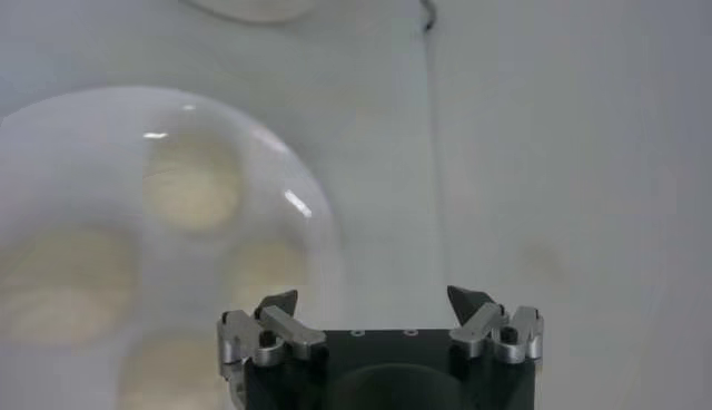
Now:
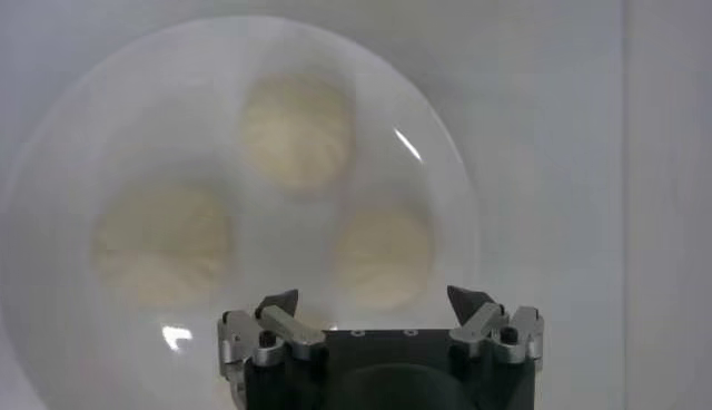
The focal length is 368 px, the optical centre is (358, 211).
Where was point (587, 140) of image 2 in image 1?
[416, 189]
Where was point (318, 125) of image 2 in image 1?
[213, 178]
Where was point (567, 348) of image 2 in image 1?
hidden
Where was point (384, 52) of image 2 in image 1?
[265, 122]
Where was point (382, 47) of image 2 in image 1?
[263, 118]
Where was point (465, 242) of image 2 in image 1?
[334, 267]
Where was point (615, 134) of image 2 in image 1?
[433, 184]
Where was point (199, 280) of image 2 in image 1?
[102, 317]
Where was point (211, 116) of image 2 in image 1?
[117, 170]
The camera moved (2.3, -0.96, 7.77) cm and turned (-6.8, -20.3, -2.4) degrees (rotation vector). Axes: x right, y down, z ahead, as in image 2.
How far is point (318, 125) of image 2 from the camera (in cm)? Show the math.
Same point in image 1: (213, 178)
Lens distortion: small
With the camera's turn undone = (213, 178) rotated by (6.8, 20.3, 2.4) degrees = (351, 134)
Shift in x = 351 - 318 = 33 px
Pixels from centre = 351 - 358 = -7 px
Depth = (focal length × move right - pixels from centre × move ahead) / shift = (368 × 2.3 - (-7) × 7.77) / 33 = (846.4 - (-54.39)) / 33 = 900.79 / 33 = 27.3 cm
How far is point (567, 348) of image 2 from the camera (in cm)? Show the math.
Same point in image 1: hidden, so can't triangulate
Depth by eye ≈ 34.7 cm
